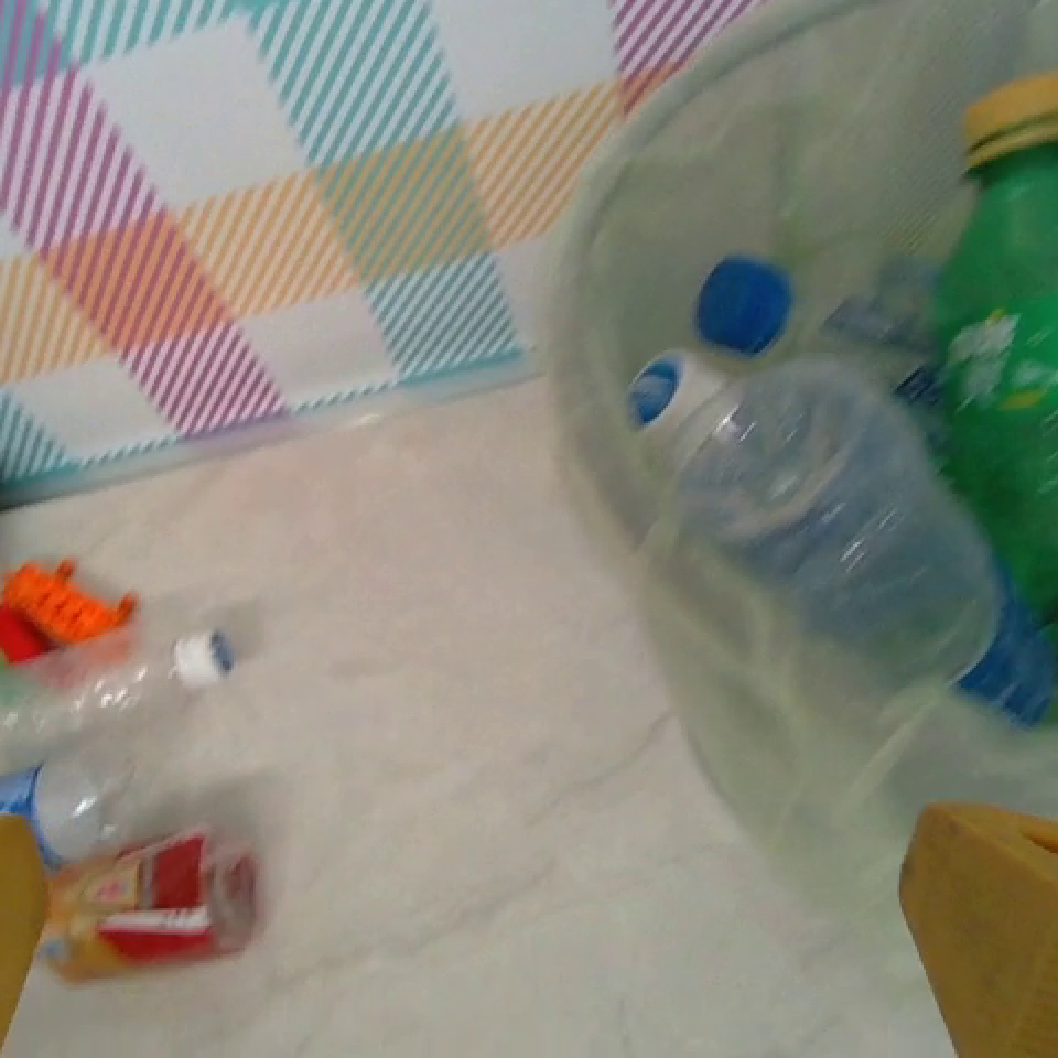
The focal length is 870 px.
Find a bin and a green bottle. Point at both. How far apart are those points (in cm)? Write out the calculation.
Bin: pixel (668, 466), depth ≈ 21.5 cm
Green bottle: pixel (1050, 417), depth ≈ 23.9 cm
Offset in the image plane ≈ 11.3 cm
Depth offset = 23.9 - 21.5 = 2.4 cm
Straight-line distance = √(offset in the image plane² + depth offset²) = √(11.3² + 2.4²) = 11.6 cm
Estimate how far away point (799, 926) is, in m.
0.387
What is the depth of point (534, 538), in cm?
52.2
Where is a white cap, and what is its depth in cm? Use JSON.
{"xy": [197, 660], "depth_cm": 48.1}
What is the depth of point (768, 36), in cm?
26.4
